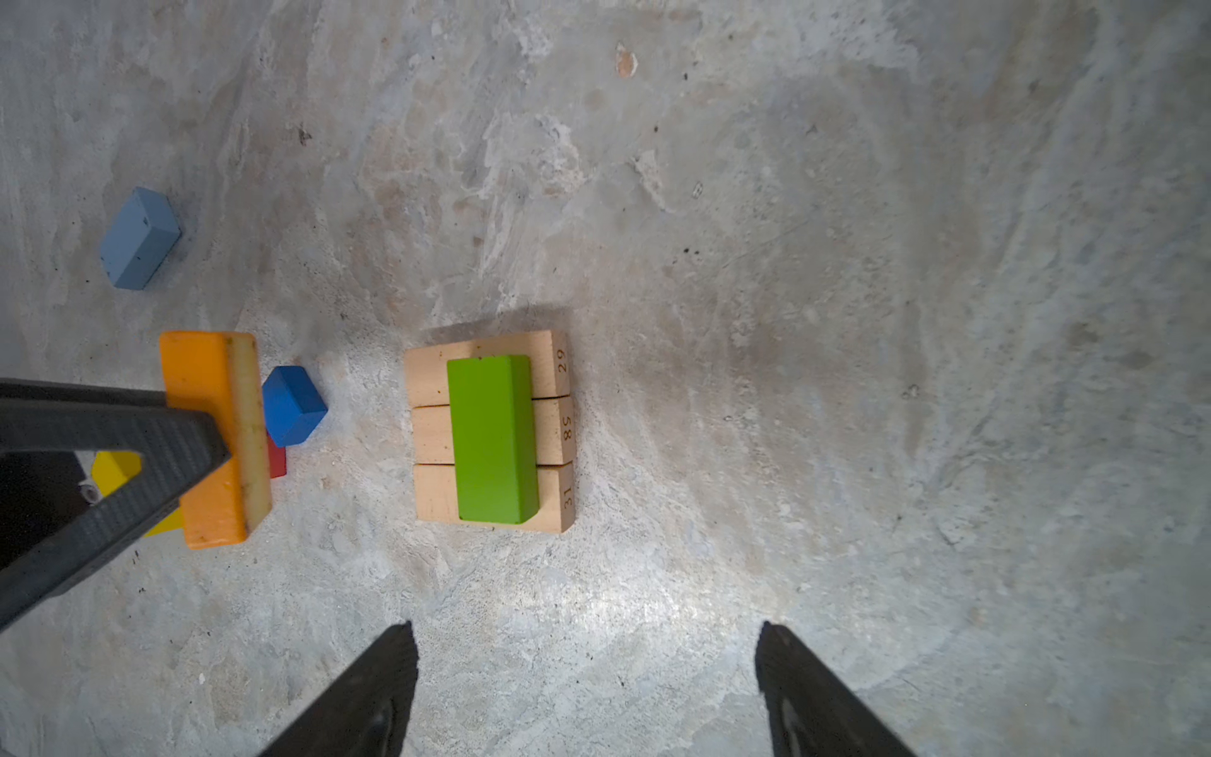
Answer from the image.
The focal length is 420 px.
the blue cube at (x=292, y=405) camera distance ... 222 millimeters
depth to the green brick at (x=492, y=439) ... 161 millimeters
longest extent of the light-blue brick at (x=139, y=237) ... 65 millimeters
